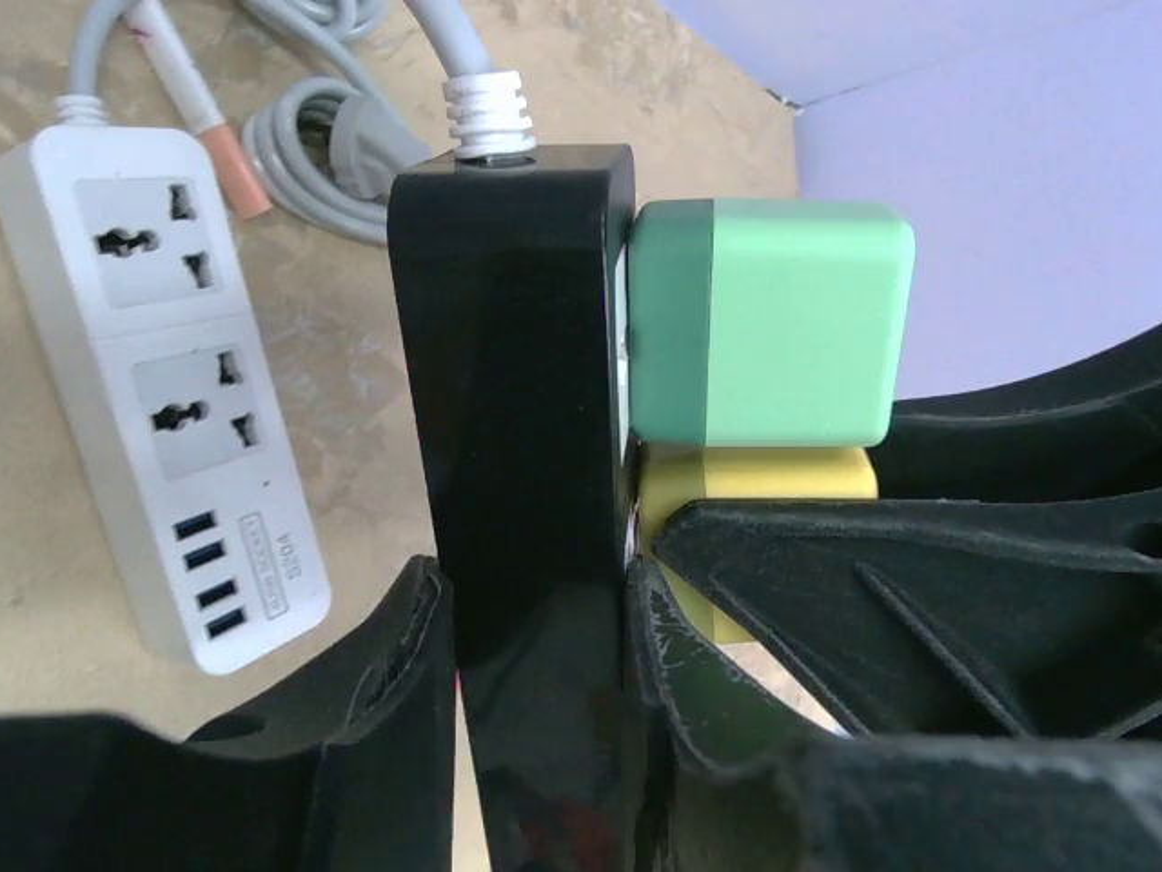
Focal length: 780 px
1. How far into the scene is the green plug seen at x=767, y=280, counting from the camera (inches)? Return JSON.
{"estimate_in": 5}
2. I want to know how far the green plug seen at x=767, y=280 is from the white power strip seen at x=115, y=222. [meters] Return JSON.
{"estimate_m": 0.18}
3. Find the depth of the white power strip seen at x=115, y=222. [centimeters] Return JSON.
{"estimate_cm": 21}
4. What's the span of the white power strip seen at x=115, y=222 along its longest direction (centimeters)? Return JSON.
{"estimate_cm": 16}
